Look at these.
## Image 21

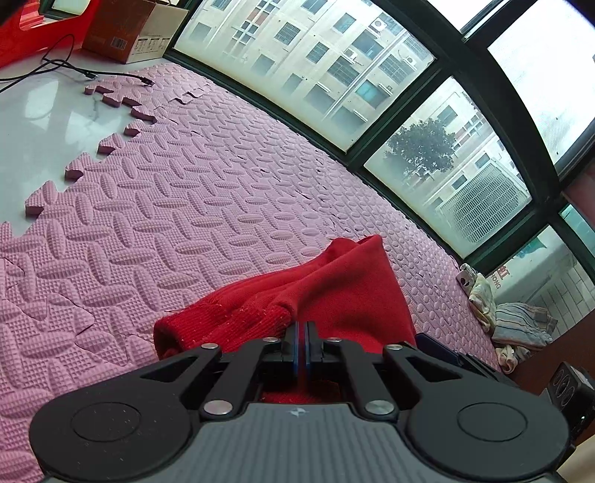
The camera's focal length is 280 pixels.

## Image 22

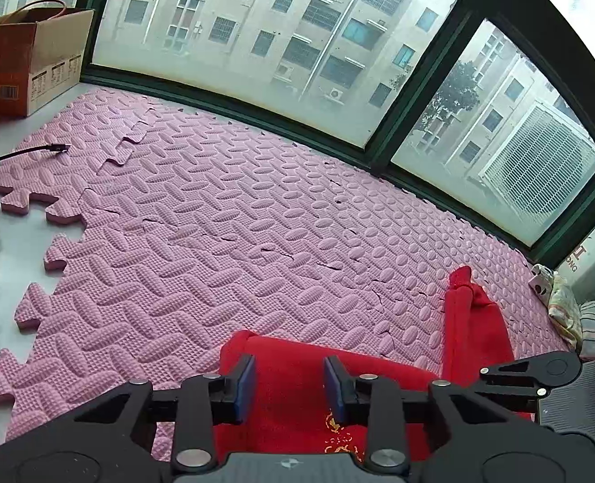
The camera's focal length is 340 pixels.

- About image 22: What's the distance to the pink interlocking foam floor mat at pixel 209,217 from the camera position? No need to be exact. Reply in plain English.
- I'd say 0.31 m.
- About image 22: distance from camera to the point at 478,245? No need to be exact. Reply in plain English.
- Estimated at 0.61 m.
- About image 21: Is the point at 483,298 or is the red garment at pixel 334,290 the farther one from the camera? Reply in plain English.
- That would be the point at 483,298.
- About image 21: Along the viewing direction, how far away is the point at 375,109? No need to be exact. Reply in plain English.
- The point at 375,109 sits about 0.62 m away.
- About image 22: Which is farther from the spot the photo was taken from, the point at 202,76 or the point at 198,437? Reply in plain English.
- That's the point at 202,76.
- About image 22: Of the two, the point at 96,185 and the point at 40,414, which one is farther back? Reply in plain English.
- I think the point at 96,185.
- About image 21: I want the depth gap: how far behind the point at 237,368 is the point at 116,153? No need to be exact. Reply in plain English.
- Estimated 0.13 m.
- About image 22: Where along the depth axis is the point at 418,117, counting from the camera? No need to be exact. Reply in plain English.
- The camera is 0.55 m from the point at 418,117.
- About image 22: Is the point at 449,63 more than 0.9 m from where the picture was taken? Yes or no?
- no
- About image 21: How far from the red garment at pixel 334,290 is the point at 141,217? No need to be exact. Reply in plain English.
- Around 0.16 m, point to point.
